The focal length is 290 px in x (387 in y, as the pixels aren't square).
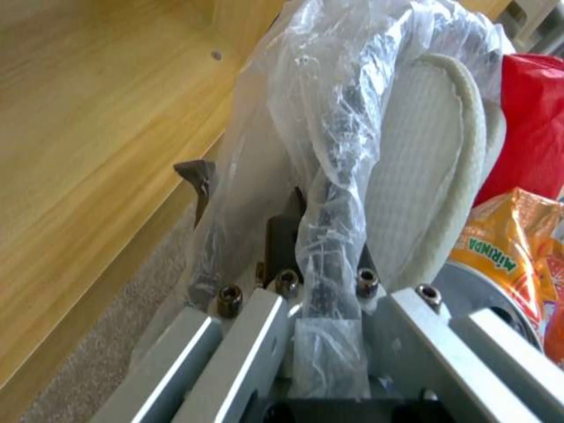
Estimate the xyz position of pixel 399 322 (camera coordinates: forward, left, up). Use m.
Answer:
(0.083, -0.034, -0.024)

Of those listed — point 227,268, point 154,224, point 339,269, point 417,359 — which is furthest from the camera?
point 154,224

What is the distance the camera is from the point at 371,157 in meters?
0.114

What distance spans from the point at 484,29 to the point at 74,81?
0.349m

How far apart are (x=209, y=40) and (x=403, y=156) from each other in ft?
1.139

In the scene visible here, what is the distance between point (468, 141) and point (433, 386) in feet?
0.311

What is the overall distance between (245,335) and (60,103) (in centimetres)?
30.3

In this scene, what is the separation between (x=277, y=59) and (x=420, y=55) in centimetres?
7.5

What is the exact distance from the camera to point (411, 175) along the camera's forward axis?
0.140 meters

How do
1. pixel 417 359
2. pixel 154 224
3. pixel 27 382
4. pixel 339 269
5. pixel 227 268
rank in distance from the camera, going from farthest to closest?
1. pixel 154 224
2. pixel 27 382
3. pixel 227 268
4. pixel 339 269
5. pixel 417 359

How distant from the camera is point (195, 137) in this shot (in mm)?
325

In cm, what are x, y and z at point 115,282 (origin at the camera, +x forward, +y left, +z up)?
(28.1, 16.3, -5.1)

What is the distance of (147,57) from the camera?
0.343 metres

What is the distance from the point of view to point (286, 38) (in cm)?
13.3

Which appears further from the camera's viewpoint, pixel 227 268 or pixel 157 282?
pixel 157 282

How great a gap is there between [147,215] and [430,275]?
24.0 cm

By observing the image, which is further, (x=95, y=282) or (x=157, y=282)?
(x=157, y=282)

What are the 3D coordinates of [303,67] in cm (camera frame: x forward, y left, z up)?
(12.5, -1.0, 4.8)

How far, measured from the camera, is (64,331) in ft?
0.763

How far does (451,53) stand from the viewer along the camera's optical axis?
151mm

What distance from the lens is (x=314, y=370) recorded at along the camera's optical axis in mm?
87

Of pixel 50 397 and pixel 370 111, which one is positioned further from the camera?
pixel 50 397

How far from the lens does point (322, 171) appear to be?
0.113 meters
